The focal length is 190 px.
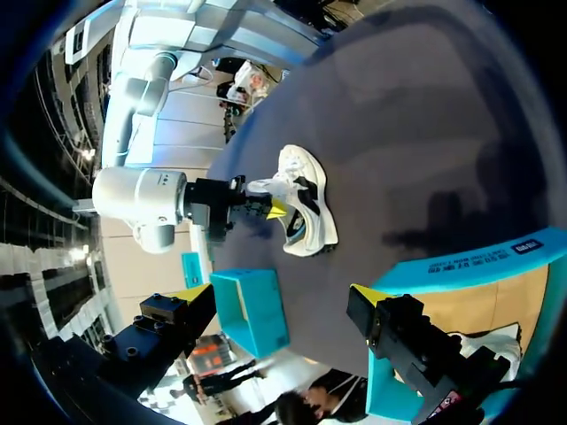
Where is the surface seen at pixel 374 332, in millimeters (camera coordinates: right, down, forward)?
(45, 56, 70)

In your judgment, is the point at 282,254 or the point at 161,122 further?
the point at 161,122

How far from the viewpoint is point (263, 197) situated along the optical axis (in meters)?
0.343

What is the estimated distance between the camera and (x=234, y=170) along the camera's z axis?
0.843 meters

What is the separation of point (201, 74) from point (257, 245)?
3097 mm

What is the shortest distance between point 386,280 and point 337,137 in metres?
0.330

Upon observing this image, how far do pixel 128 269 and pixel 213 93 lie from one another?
2.948m

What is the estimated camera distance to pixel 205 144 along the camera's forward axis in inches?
95.24

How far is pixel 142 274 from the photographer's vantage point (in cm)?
177.1

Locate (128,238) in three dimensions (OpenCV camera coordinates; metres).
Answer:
(-1.850, 0.263, 1.697)

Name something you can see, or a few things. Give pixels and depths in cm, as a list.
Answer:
- white shoe (306, 208): 38.9 cm

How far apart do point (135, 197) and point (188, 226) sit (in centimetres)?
220.4

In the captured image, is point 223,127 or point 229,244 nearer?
point 229,244

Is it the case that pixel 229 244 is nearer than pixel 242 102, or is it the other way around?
pixel 229 244

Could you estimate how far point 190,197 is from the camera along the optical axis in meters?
0.282

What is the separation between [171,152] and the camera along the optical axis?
78.47 inches

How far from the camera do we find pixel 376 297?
7.9 cm

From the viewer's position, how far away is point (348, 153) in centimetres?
38.6
